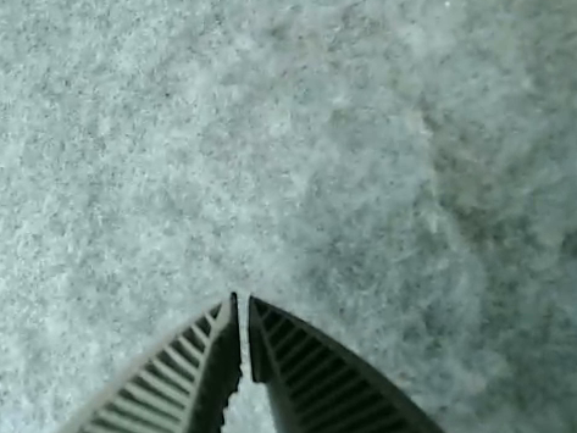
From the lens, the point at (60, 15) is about 19 cm away.
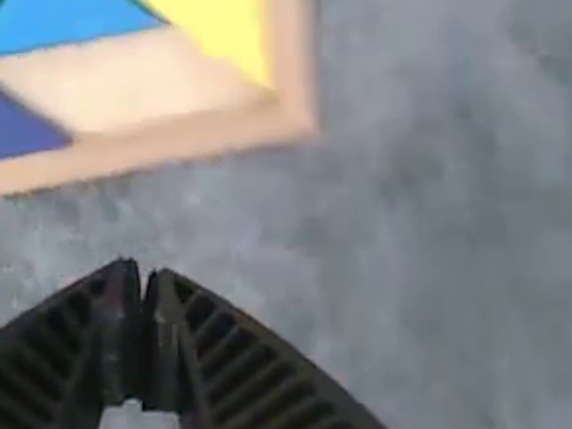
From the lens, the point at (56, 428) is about 10 cm away.
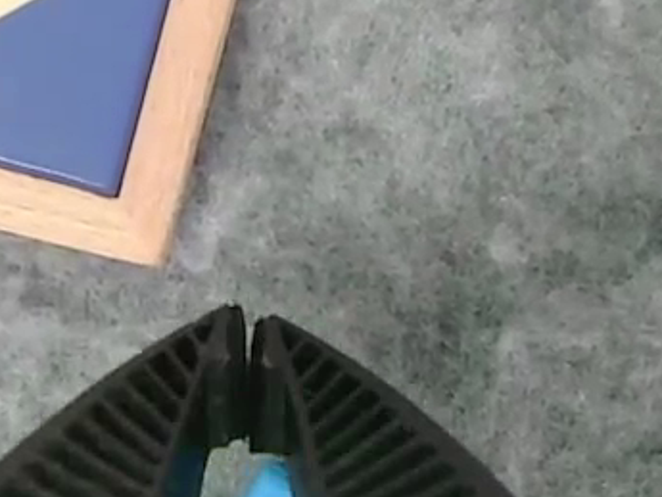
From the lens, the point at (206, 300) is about 16 cm away.
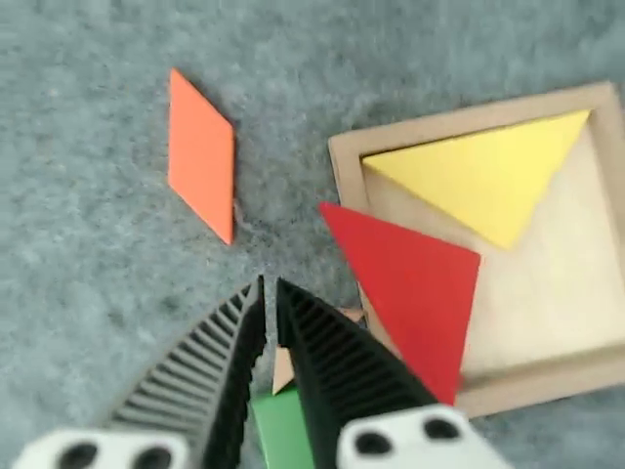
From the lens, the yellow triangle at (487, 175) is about 16 cm away.
